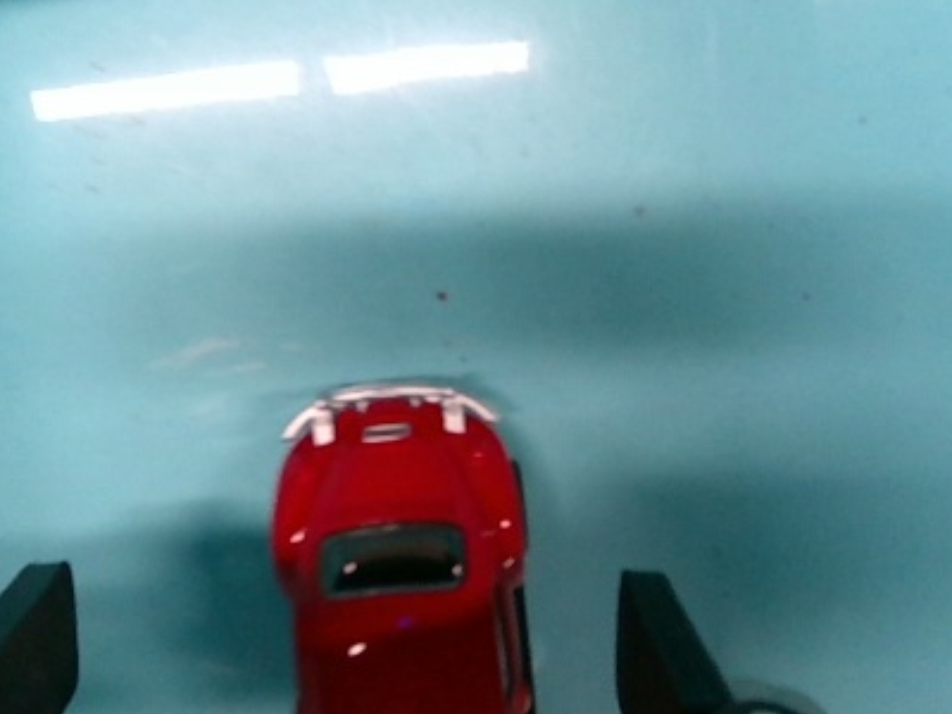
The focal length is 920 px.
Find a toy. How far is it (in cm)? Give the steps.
Position in the image: (405, 598)
Endpoints: (295, 617), (522, 600)
Apparent size = sqrt((522 - 295)^2 + (617 - 600)^2) = 228 px
Actual size: about 3.8 cm
Depth = focal length * actual size / apparent size = 920 * 3.8 / 228 = 15.3 cm
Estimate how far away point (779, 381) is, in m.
0.179
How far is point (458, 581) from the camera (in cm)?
14.6
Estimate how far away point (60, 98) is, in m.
0.176
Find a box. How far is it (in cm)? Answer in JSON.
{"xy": [127, 282], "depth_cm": 17.9}
